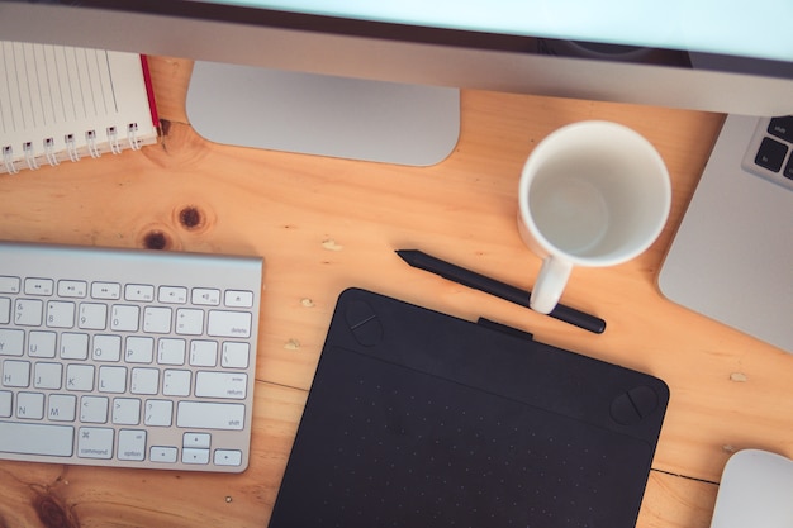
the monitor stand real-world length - 17.4 centimeters
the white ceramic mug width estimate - 8.8 centimeters
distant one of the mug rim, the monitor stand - The monitor stand
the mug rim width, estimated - 8.1 centimeters
